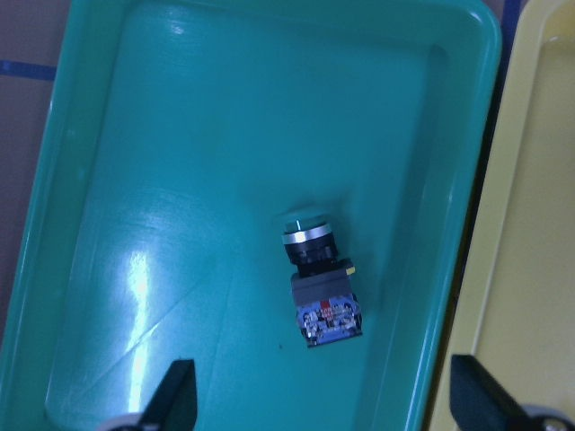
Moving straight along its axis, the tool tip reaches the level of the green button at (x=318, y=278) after 7 cm.
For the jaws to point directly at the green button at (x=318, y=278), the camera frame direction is up.
